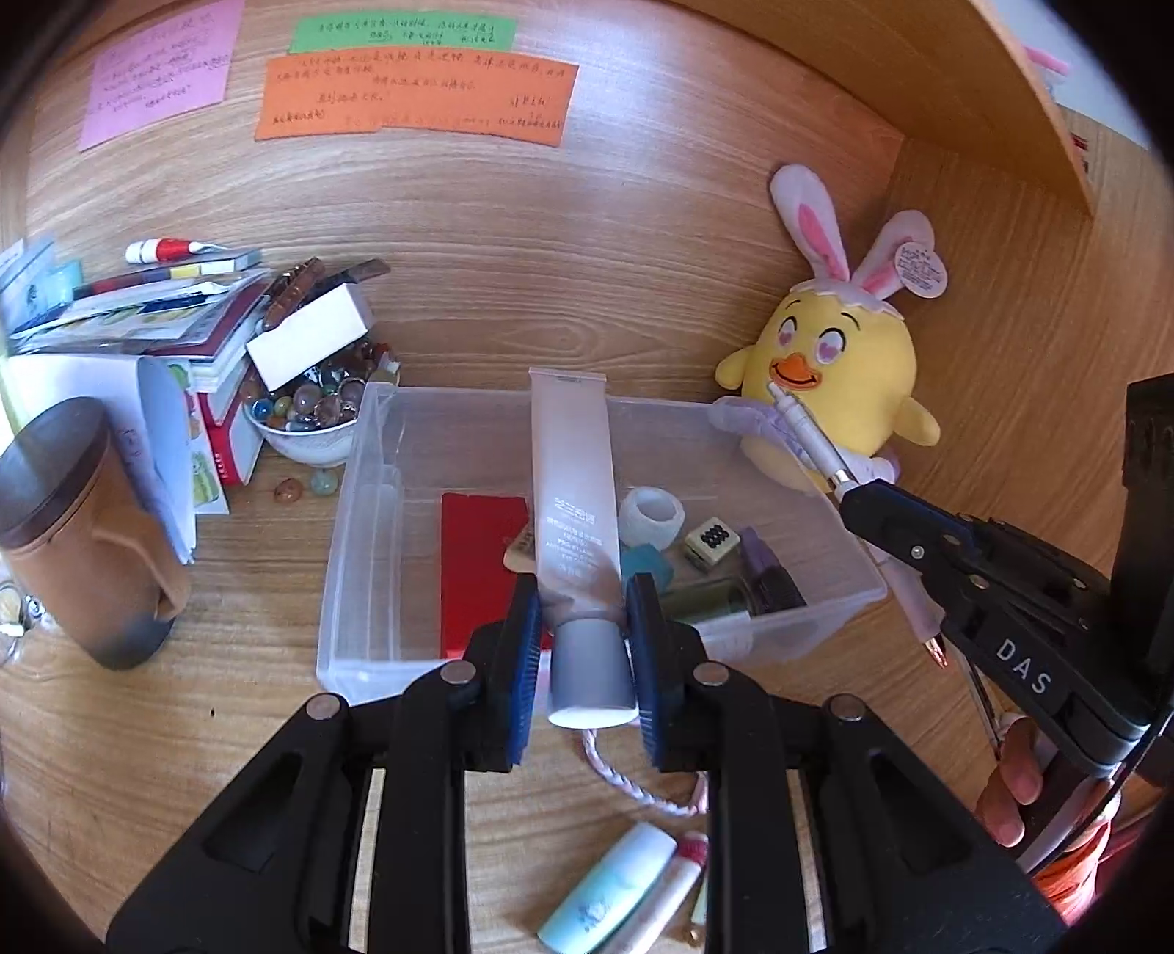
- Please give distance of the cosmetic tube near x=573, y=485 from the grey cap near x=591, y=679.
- 62 millimeters
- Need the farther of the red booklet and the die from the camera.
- The die
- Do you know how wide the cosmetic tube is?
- 24 millimeters
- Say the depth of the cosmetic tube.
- 140 millimeters
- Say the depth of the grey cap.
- 97 millimeters
